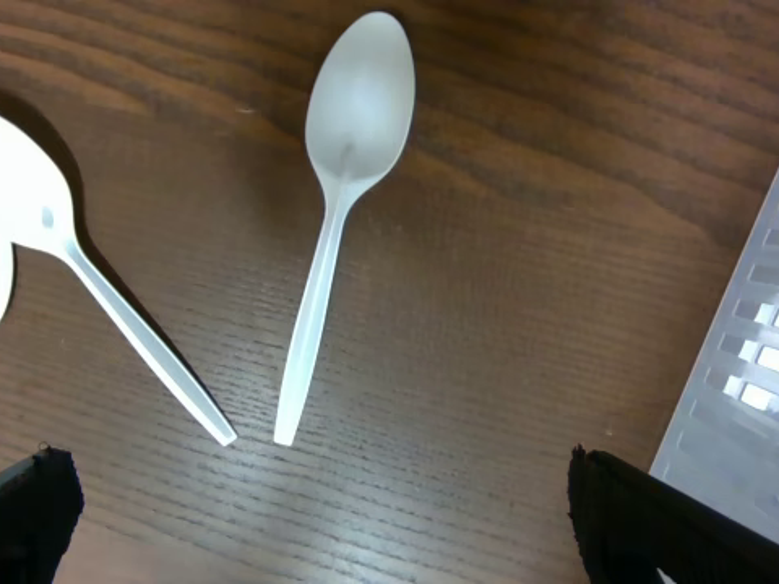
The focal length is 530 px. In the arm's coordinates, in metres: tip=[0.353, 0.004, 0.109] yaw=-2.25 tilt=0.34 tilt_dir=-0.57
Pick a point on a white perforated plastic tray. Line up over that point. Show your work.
White perforated plastic tray: at (744, 455)
Spot straight below the gripper: (326, 340)
Gap right in the image ~ 0.141 m
Gap up in the image ~ -0.029 m
Image right, in the arm's axes = (cos(yaw), sin(yaw)) = (cos(-2.25), sin(-2.25)) = (-0.628, -0.778)
Image up, in the arm's axes = (-sin(yaw), cos(yaw)) = (0.778, -0.628)
Move = gap right * image right + gap up * image up = 0.141 * (-0.628, -0.778) + (-0.029) * (0.778, -0.628) = (-0.111, -0.091) m
Goal = tip + move = (0.353, 0.004) + (-0.111, -0.091) = (0.242, -0.087) m
Distance to move = sqrt((-0.111)**2 + (-0.091)**2) = 0.144 m
Lined up before moving (within 0.02 m)? 0.144 >= 0.02, so no
